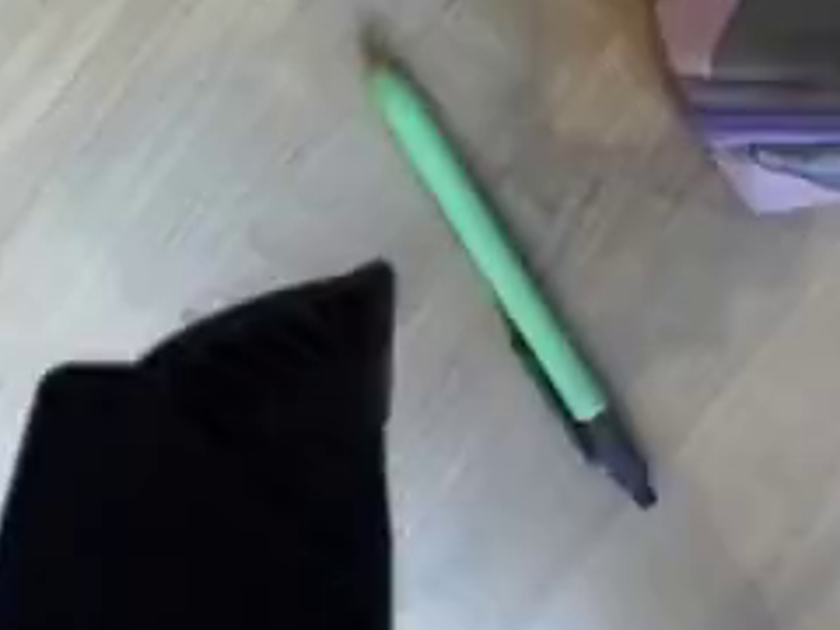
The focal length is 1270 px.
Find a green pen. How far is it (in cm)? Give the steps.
Location: (505, 281)
Opposite edges: (364, 47), (647, 506)
Span in pixels = √((647 - 364)² + (506 - 47)²) = 539 px
Actual span ≈ 15.2 cm
Depth = focal length × actual span / span in pixels = 1270 × 15.2 / 539 = 35.8 cm
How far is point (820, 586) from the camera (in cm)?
38.4
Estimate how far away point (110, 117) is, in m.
0.333
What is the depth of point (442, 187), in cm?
33.7
